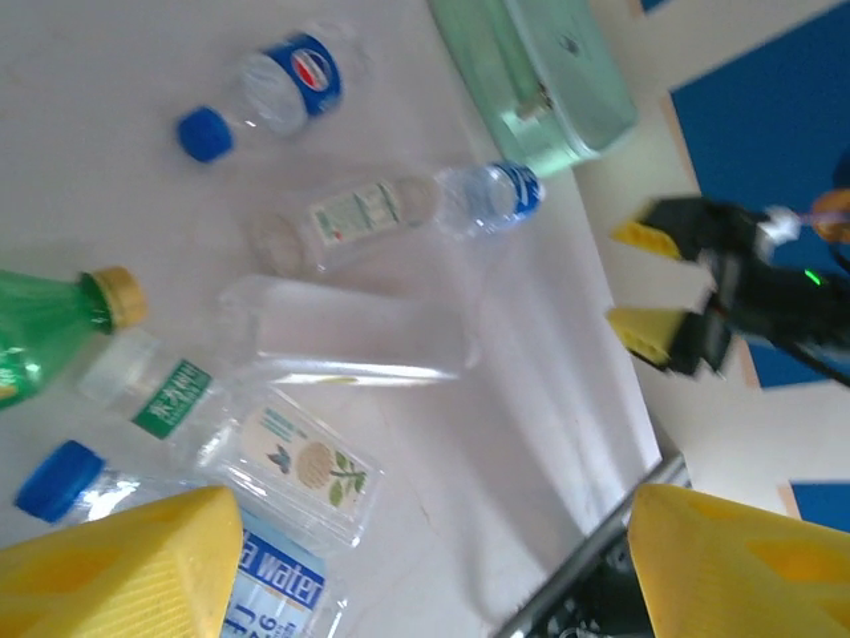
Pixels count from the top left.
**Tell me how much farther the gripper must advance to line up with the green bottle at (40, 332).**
About 0.121 m

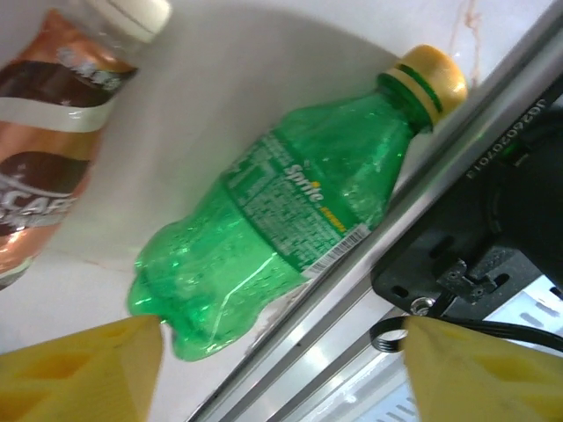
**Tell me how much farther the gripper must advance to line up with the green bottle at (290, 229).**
About 0.040 m

